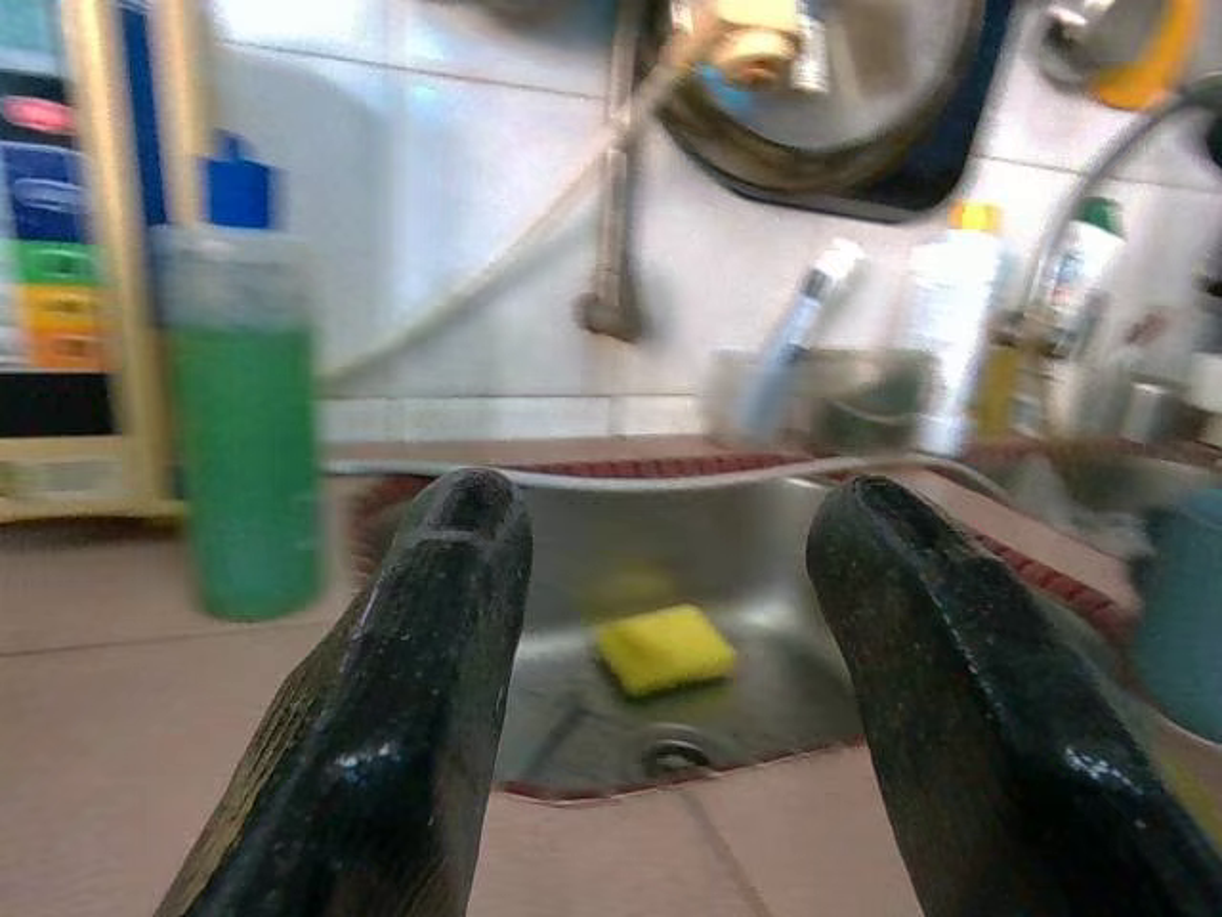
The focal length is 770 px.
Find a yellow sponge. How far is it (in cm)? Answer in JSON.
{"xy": [669, 648], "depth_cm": 61.1}
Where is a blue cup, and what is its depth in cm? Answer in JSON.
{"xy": [1177, 648], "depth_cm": 33.1}
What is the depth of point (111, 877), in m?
0.22
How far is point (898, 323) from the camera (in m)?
0.74
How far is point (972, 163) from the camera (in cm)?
69.5
